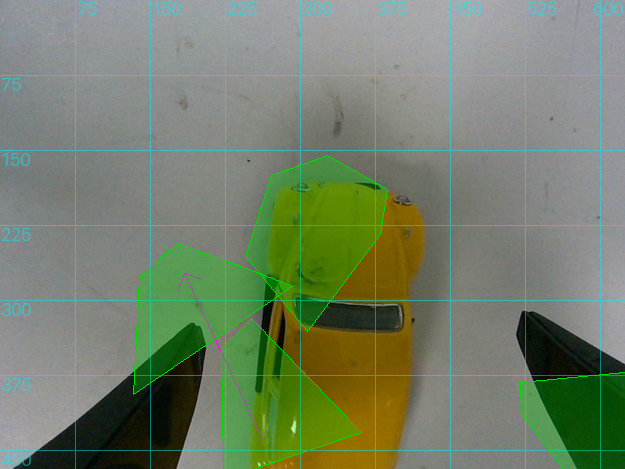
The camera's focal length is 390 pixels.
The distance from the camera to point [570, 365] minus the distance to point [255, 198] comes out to -1.9 in.
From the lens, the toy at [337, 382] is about 3.7 in away.
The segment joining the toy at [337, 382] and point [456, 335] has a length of 2.7 in.
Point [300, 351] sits 3.7 in from the camera.
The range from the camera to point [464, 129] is 5.6 in.
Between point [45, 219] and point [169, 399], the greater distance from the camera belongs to point [45, 219].
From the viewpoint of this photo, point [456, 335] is 5.6 in away.
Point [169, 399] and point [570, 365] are 3.3 in apart.
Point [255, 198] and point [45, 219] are 2.5 in apart.
